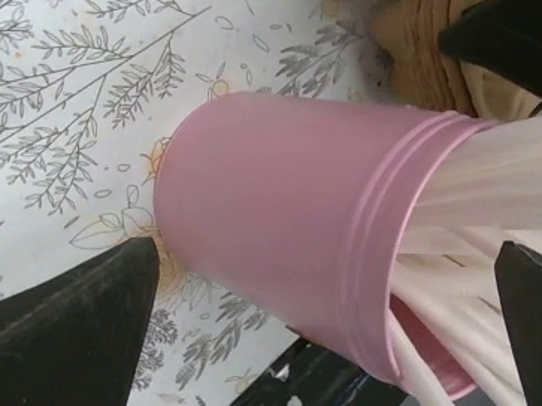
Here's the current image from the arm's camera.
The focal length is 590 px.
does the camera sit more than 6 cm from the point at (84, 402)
yes
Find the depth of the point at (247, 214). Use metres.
0.240 m
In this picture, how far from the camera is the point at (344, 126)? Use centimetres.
22.7 cm
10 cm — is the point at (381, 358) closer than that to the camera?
no
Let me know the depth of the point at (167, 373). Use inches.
12.9 in
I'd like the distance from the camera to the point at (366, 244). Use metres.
0.188 m
